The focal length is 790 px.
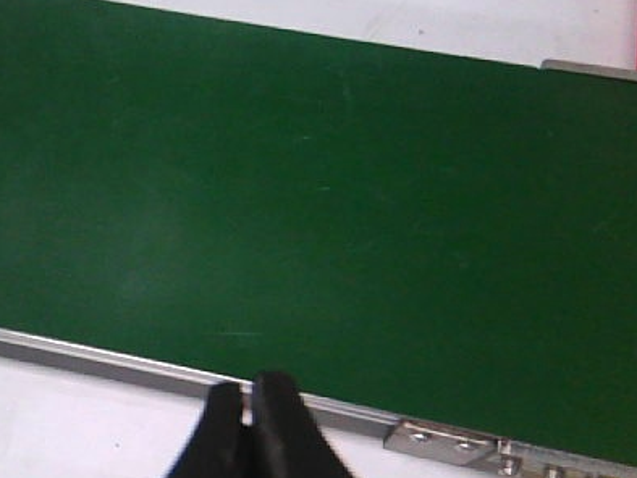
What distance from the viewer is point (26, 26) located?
0.33 metres

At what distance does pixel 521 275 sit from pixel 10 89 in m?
0.22

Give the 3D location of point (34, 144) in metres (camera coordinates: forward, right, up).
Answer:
(0.314, -0.115, 0.038)

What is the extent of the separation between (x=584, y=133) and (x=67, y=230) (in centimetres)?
20.5

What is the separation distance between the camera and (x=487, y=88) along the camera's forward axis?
0.33m

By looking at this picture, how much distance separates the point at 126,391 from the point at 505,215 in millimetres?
178

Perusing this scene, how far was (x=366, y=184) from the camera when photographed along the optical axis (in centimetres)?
31.2

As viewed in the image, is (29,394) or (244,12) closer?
(29,394)

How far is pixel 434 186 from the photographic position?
31.3 centimetres

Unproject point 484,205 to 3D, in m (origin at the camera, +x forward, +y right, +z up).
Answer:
(0.311, 0.063, 0.013)

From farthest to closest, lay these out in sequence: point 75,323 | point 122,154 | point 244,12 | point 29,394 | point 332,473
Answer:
point 244,12 > point 29,394 > point 122,154 > point 75,323 > point 332,473

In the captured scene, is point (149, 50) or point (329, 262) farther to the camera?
point (149, 50)

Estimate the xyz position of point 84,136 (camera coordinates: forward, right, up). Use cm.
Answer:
(31.6, -9.5, 4.2)

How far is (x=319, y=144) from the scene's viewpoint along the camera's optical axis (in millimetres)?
318

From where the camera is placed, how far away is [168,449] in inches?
13.45

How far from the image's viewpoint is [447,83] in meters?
0.33

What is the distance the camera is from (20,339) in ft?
0.94

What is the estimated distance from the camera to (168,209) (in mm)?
306

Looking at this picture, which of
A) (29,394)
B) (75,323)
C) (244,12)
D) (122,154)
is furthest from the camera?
(244,12)

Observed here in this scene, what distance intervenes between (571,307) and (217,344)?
0.13 meters

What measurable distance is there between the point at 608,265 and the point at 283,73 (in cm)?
14.5

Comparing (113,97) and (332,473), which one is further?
(113,97)

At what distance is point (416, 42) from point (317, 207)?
0.15 meters
